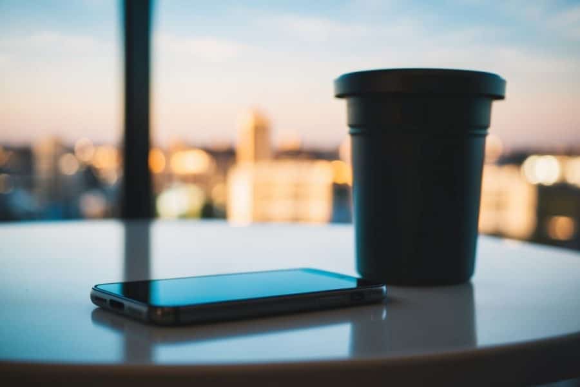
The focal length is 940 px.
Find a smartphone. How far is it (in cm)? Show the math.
Pixel: (235, 297)
Endpoints: (93, 302), (385, 289)
Apparent size = sqrt((385 - 93)^2 + (302 - 289)^2) = 292 px
True size: about 13.5 cm
Distance from the camera = focal length * true size / apparent size = 940 * 13.5 / 292 = 43.5 cm
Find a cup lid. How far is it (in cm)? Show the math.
Pixel: (421, 82)
Endpoints: (334, 82), (504, 82)
Apparent size = 504 - 334 = 170 px
True size: about 8.9 cm
Distance from the camera = focal length * true size / apparent size = 940 * 8.9 / 170 = 49.2 cm
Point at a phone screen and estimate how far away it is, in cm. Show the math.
Pixel: (231, 286)
Endpoints: (95, 286), (366, 280)
Apparent size = sqrt((366 - 95)^2 + (286 - 280)^2) = 271 px
True size: about 13.0 cm
Distance from the camera = focal length * true size / apparent size = 940 * 13.0 / 271 = 45.1 cm
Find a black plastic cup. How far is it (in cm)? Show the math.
Pixel: (417, 169)
Endpoints: (414, 284), (421, 69)
Apparent size = sqrt((421 - 414)^2 + (284 - 69)^2) = 215 px
True size: about 11.5 cm
Distance from the camera = focal length * true size / apparent size = 940 * 11.5 / 215 = 50.3 cm
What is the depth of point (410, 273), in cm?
50.5
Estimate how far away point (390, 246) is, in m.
0.505
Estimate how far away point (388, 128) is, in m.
0.504
